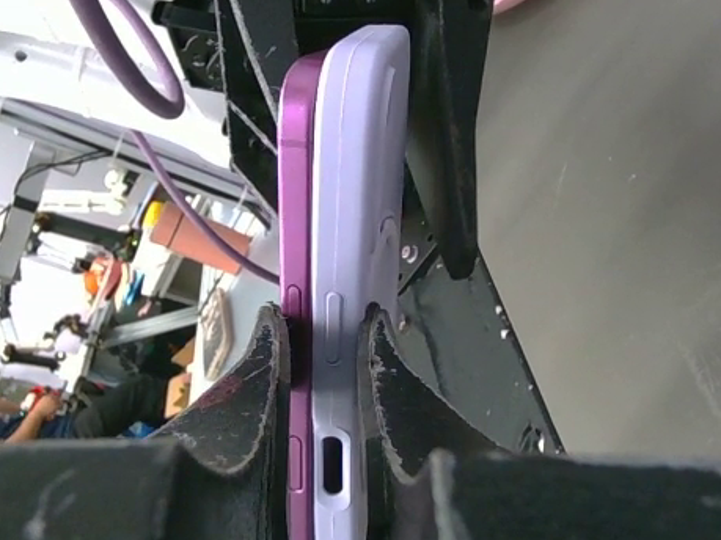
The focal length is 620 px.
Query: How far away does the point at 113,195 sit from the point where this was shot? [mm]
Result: roughly 1318 millimetres
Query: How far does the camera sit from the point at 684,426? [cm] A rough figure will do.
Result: roughly 24 centimetres
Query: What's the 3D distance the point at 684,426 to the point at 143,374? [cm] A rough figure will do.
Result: roughly 303 centimetres
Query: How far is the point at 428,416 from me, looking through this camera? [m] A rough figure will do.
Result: roughly 0.09 metres
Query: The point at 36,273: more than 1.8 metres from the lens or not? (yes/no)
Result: yes
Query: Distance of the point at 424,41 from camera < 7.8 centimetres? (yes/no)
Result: no
